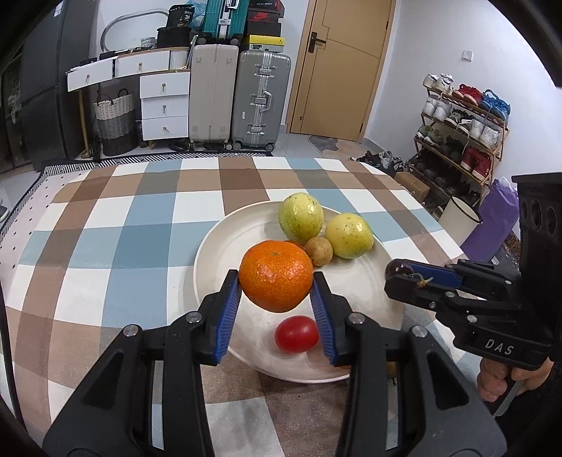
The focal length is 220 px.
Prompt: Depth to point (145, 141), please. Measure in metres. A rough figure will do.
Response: roughly 1.58 m

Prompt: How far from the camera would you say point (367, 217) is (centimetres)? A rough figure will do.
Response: roughly 37 cm

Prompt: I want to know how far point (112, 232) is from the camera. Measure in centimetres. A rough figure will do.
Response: roughly 24 cm

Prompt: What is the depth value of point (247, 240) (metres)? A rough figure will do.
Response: roughly 0.27 m

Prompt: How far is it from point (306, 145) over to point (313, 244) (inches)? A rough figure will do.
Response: roughly 81 in

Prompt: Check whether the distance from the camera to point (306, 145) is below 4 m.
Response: yes

